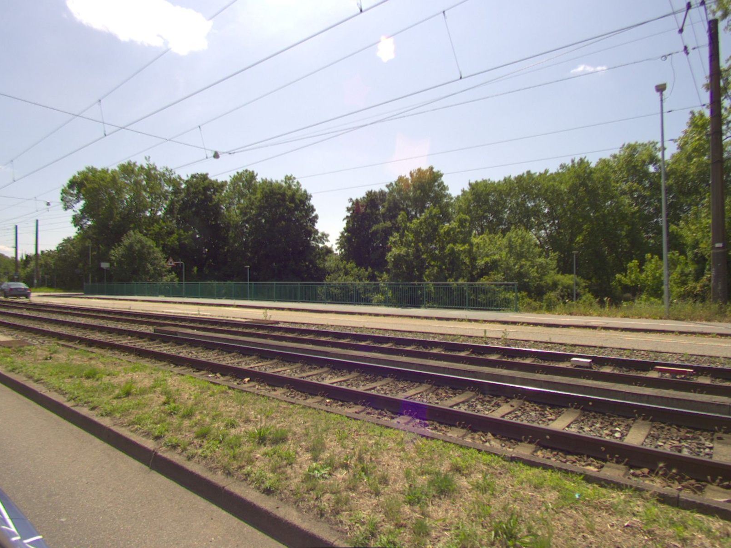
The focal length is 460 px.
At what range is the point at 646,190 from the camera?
68800 mm

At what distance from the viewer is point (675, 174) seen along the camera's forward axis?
70.8 m

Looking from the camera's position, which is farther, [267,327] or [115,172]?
[115,172]

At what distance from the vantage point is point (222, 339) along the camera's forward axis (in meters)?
11.0

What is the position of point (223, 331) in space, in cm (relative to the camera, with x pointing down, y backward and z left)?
(159, -1283, 403)

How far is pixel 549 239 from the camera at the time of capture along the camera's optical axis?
66.7 m

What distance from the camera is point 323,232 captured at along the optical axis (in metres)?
62.6

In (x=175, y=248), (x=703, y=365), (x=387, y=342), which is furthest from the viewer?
(x=175, y=248)

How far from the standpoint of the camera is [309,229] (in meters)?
58.0

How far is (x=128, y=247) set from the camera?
48.9 meters

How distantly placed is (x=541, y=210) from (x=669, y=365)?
199 ft

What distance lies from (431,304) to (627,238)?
53947mm

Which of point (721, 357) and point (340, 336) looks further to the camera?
point (340, 336)

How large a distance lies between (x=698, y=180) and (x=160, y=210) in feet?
261

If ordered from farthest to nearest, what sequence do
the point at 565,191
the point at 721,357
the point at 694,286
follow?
the point at 565,191, the point at 694,286, the point at 721,357

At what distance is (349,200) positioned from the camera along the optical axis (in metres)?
68.1

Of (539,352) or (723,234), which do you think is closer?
(539,352)

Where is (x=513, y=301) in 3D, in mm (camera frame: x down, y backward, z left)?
(1305, -22237, -7170)

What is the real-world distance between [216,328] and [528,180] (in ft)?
203

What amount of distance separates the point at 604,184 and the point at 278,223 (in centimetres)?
4591

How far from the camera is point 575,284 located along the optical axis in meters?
43.9

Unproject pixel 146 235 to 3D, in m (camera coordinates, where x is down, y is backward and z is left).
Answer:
(-4.76, -57.60, 27.96)

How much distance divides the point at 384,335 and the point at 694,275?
1610 centimetres
